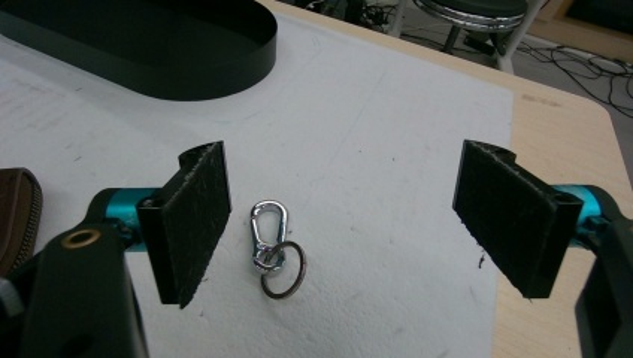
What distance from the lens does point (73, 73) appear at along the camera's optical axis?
0.890 feet

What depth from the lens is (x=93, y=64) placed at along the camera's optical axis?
10.42 inches

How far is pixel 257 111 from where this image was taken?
0.27 metres

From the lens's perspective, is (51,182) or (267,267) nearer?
(267,267)

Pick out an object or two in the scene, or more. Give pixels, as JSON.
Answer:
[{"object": "dark ring", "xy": [284, 270]}]

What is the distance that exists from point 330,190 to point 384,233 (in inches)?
1.78

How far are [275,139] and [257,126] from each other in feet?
0.07

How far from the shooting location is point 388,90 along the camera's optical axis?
305mm

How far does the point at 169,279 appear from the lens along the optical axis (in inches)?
2.84

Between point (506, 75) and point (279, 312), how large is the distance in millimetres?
339

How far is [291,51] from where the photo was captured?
1.097 feet

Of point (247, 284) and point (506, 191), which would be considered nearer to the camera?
point (506, 191)

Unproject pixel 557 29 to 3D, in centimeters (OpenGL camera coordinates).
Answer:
(171.0, 106.0, -227.8)

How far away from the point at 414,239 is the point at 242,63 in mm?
189

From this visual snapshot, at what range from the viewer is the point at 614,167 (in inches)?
9.92

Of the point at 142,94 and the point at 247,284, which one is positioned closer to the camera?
the point at 247,284

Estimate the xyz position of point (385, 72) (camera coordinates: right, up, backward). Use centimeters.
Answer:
(7.0, 10.7, -32.6)

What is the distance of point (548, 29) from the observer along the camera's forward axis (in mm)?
2294
